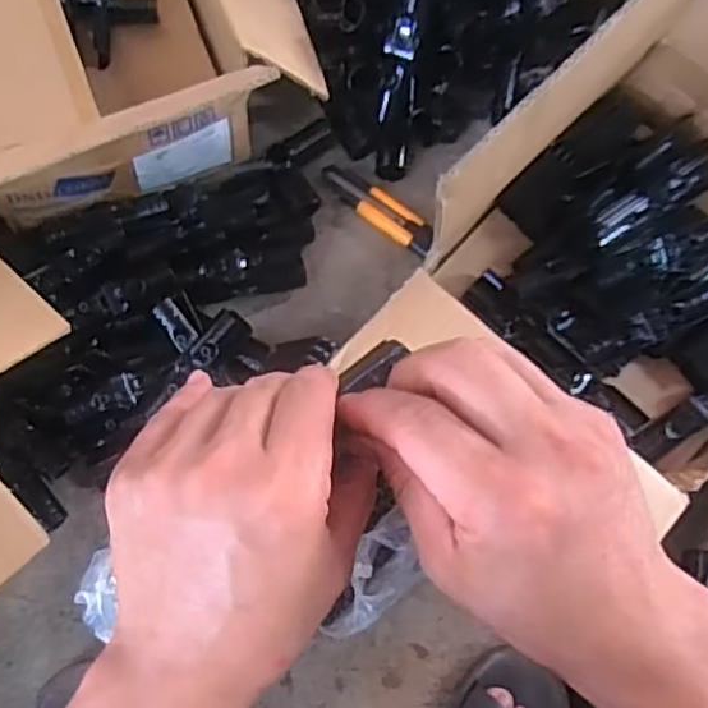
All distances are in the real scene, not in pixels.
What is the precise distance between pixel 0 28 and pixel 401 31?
0.395 meters

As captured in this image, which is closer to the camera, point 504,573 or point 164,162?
point 504,573

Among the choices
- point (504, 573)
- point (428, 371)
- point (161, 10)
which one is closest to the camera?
point (504, 573)

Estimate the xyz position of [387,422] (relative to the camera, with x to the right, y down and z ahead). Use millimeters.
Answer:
(10, 27, 276)

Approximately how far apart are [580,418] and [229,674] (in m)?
0.151

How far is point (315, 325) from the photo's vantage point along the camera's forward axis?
81.7 cm

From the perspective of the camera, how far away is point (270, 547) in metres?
0.247

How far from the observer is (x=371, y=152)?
863mm

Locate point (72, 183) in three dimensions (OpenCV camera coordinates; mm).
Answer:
(-274, -158, 714)

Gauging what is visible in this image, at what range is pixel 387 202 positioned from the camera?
0.862 meters

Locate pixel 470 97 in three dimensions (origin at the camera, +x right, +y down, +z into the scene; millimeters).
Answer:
(108, -254, 878)

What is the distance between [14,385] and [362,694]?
461 mm

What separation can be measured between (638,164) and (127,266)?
19.37 inches

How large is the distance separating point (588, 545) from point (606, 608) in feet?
0.086

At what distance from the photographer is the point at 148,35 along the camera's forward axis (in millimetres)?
860

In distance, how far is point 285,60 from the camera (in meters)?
0.771

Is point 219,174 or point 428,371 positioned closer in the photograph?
point 428,371

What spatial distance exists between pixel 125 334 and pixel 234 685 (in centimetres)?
54.3

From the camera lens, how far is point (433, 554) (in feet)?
0.931

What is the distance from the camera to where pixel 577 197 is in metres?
0.790

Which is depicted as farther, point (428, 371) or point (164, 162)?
point (164, 162)

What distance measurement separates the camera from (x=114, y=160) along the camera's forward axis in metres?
0.710

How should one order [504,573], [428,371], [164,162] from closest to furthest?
1. [504,573]
2. [428,371]
3. [164,162]
